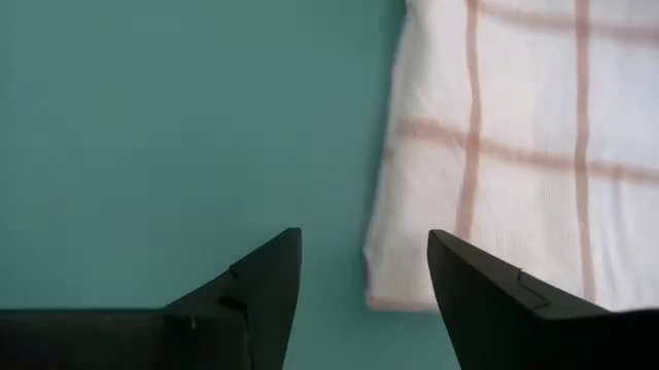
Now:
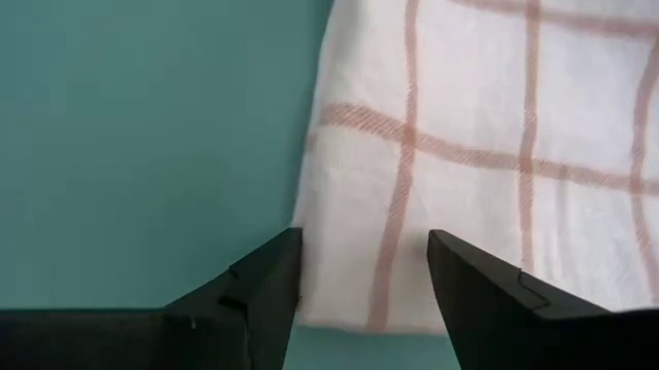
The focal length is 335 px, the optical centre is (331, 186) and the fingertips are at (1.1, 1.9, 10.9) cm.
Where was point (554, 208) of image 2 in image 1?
[610, 205]
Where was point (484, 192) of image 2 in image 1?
[543, 192]
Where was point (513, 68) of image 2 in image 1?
[564, 76]
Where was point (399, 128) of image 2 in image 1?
[463, 137]
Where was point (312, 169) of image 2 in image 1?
[388, 176]
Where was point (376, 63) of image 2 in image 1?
[442, 81]
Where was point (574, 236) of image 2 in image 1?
[631, 232]
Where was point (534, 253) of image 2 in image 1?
[593, 248]
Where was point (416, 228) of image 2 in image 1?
[481, 223]
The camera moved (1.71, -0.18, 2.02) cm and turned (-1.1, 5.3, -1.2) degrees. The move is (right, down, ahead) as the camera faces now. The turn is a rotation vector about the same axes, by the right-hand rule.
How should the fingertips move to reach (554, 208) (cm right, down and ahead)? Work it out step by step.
In image 1: (610, 205)
Lens distortion: small
With the camera's turn undone = (610, 205) rotated by (1.1, -5.3, 1.2) degrees = (561, 203)
Shift in x = 561 − 554 = 7 px, too small to triangulate
Depth ≈ 13.6 cm
Right of the camera = (x − centre x) × depth / focal length = (554 − 331) × 13.6 / 335 = 9.1 cm
Down from the camera = (y − centre y) × depth / focal length = (208 − 186) × 13.6 / 335 = 0.9 cm
From the fingertips = (right, down, depth) − fingertips = (9.1, 0.9, 13.6) − (1.1, 1.9, 10.9) = (8.0, -1.0, 2.7) cm
Would the fingertips close on that exact spot? no
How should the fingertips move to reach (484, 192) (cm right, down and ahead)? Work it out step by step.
In image 1: (543, 192)
Lens distortion: small
With the camera's turn undone = (543, 192) rotated by (1.1, -5.3, 1.2) degrees = (502, 189)
Shift in x = 502 − 484 = 18 px
Pixels from centre = 502 − 331 = 171 px
Depth = (focal length × move right − pixels from centre × move ahead) / shift = (335 × 1.71 − 171 × 2.02) / 18 = (572.85 − 345.42) / 18 = 227.43 / 18 = 12.6 cm
Right of the camera = (x − centre x) × depth / focal length = (484 − 331) × 12.6 / 335 = 5.8 cm
Down from the camera = (y − centre y) × depth / focal length = (192 − 186) × 12.6 / 335 = 0.2 cm
From the fingertips = (right, down, depth) − fingertips = (5.8, 0.2, 12.6) − (1.1, 1.9, 10.9) = (4.7, -1.7, 1.7) cm
Would the fingertips close on that exact spot? no
